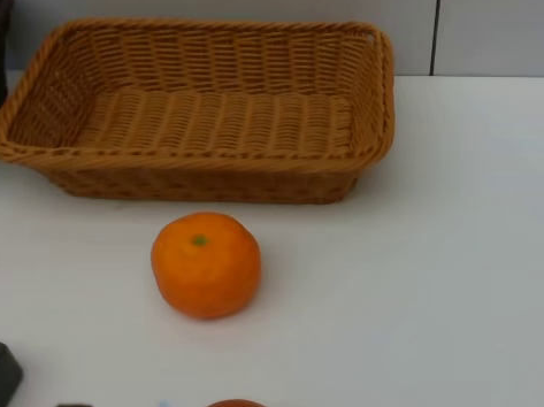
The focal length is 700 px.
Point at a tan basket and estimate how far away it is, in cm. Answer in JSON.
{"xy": [128, 108], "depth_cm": 65.2}
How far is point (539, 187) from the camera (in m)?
0.575
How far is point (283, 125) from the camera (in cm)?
63.0
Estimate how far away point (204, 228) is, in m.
0.464
